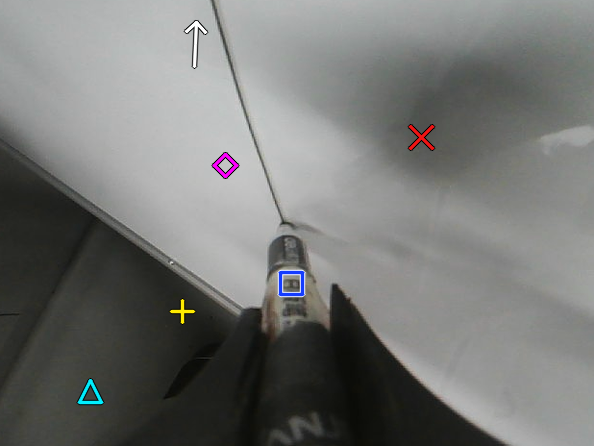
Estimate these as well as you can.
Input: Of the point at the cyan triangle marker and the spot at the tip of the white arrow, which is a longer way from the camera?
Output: point at the cyan triangle marker
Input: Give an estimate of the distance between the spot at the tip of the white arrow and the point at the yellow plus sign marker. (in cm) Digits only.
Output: 109.0
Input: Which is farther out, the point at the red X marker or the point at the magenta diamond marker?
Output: point at the magenta diamond marker
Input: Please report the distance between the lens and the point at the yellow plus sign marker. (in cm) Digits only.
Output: 117.1
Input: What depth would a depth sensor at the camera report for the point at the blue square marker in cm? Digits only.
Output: 12.5
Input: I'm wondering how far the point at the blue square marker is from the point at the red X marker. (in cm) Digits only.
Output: 5.1
